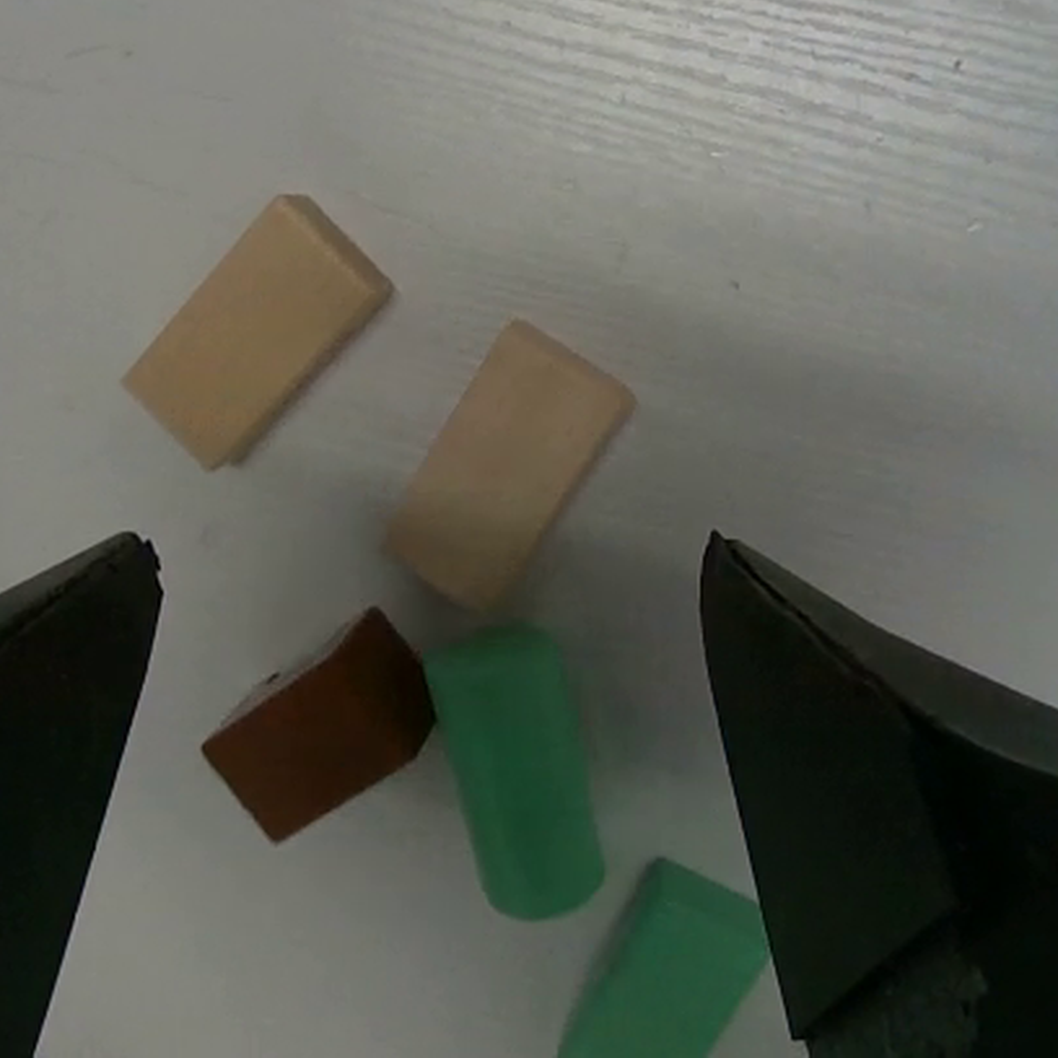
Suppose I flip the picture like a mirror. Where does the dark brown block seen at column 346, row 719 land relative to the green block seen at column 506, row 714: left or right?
right
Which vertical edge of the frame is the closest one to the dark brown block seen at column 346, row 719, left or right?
left
